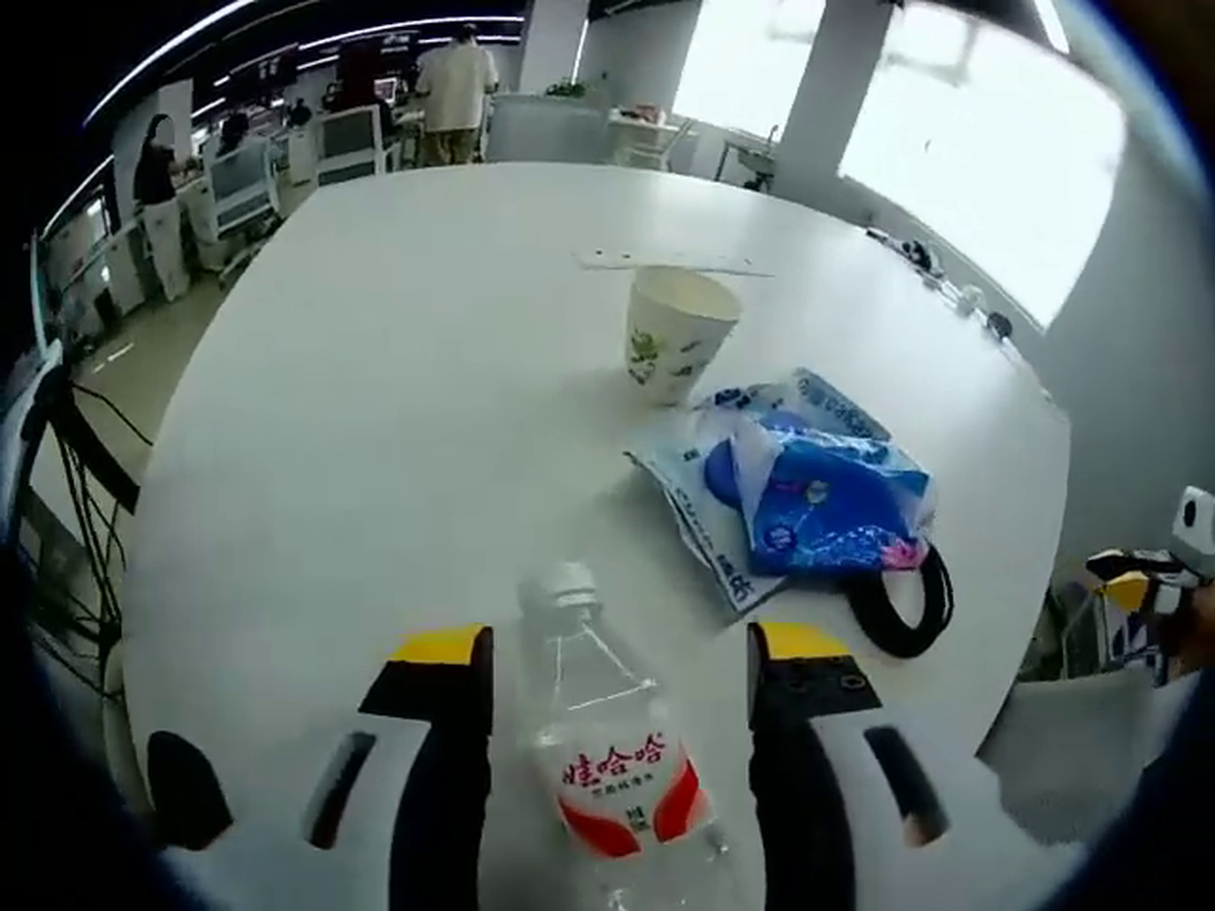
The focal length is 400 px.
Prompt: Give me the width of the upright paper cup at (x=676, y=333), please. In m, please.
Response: I'd say 0.061 meters.

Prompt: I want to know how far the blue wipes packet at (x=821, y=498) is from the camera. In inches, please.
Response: Looks like 8.6 inches.

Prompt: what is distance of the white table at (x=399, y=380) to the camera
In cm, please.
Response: Maybe 25.1 centimeters.

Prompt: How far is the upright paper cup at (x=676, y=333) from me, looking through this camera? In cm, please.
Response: Maybe 22.9 centimeters.

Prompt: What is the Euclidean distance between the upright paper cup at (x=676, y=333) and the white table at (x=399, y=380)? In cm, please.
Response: Looks like 19.2 centimeters.

